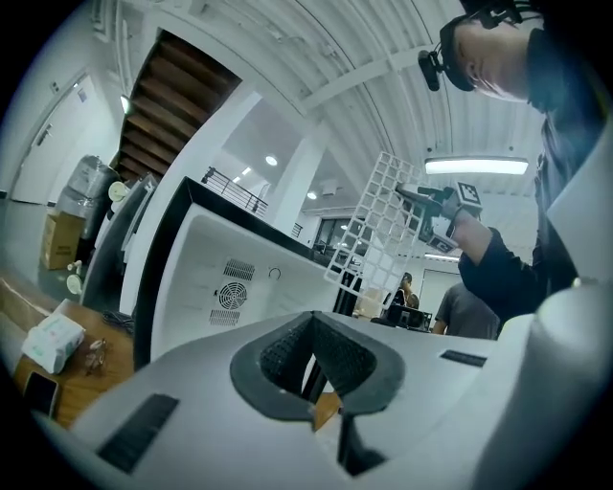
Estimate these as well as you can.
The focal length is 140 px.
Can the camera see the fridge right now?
yes
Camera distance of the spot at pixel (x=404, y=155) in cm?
Roughly 155.3 centimetres.
